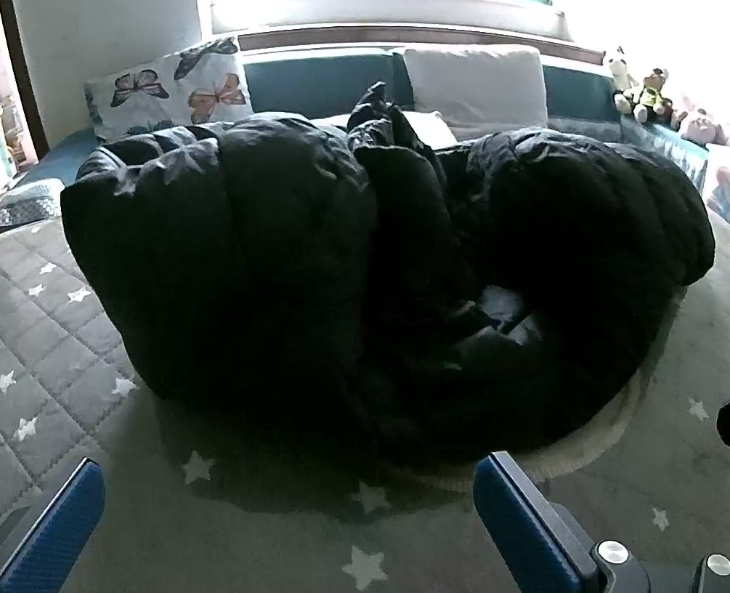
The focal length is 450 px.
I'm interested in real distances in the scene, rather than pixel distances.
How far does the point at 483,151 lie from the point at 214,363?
287mm

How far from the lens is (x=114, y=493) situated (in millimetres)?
247

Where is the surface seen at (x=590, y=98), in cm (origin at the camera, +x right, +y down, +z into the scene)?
(125.5, -105.5, 203.1)

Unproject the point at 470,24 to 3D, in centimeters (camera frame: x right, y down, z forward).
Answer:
(72.3, -168.0, 238.0)

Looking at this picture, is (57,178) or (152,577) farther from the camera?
(57,178)

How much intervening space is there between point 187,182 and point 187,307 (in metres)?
0.072

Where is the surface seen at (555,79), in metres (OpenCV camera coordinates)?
(1.008, -1.092, 1.951)

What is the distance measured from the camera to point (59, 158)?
52.32 inches

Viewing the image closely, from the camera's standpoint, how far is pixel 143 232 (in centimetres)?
22.0

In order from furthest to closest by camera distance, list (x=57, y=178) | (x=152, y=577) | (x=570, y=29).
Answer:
(x=570, y=29) > (x=57, y=178) > (x=152, y=577)

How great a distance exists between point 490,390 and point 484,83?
1.917m

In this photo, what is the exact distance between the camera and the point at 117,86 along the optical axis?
1.495m

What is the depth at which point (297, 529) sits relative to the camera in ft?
0.796

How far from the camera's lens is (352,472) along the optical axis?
27.6 centimetres

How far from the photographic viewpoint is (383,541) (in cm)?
23.9

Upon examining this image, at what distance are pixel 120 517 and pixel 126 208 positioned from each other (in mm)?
197

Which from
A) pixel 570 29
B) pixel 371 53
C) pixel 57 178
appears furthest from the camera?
pixel 570 29

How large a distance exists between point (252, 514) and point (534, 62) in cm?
220.7

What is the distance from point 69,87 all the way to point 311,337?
2.082 m

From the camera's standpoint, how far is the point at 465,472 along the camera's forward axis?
27.7 cm

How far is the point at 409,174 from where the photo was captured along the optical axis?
271 millimetres

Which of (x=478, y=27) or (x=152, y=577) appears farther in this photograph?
(x=478, y=27)

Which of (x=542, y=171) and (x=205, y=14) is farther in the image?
(x=205, y=14)
